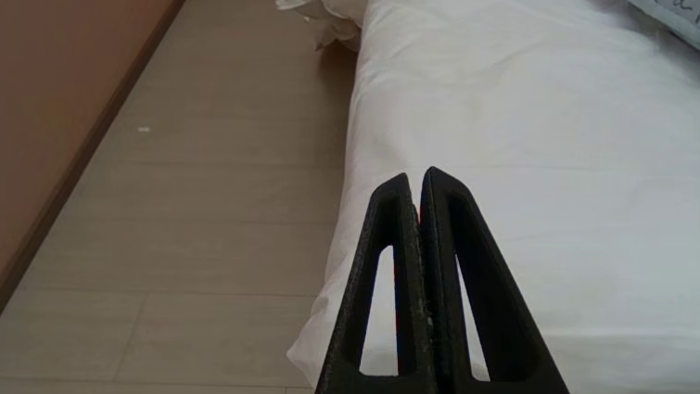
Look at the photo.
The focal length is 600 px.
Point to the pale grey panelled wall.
No pale grey panelled wall in view, so I can't say.
For this photo, is the spot at pixel (x=158, y=269) or the bed at (x=557, y=184) closer to the camera? Reply in plain English.
In this photo, of the spot at pixel (x=158, y=269) and the bed at (x=557, y=184), the one closer to the camera is the bed at (x=557, y=184).
Find the depth of the spot at pixel (x=503, y=50). (Unit: meters) Reply in plain English.
From the lens, the spot at pixel (x=503, y=50) is about 0.671 meters away.
